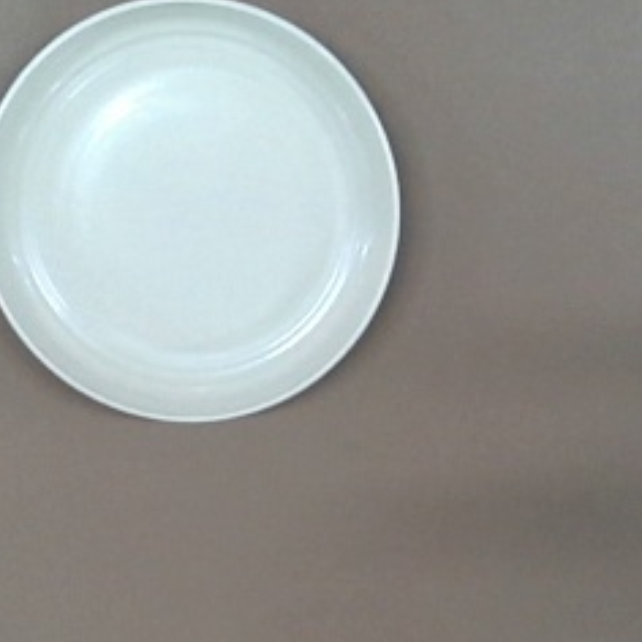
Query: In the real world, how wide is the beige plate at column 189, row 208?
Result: The beige plate at column 189, row 208 has a width of 19.9 centimeters.
